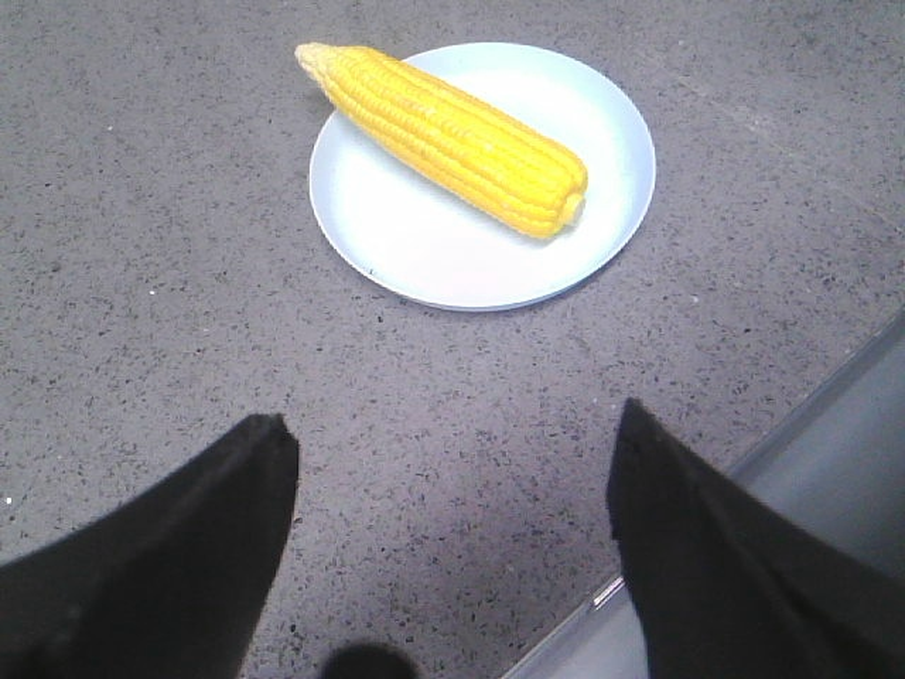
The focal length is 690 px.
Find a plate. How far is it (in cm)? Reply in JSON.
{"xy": [416, 239], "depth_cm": 36.4}
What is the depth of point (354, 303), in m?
0.35
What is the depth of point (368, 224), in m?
0.37
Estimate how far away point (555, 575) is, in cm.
28.0
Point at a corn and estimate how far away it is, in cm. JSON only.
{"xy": [501, 166], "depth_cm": 33.1}
